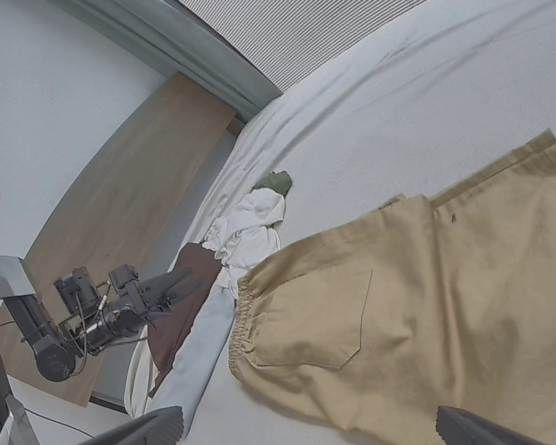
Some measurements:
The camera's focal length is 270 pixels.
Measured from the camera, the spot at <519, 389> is 11 cm away.
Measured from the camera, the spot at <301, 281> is 33 cm away.
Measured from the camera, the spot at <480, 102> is 31 cm away.
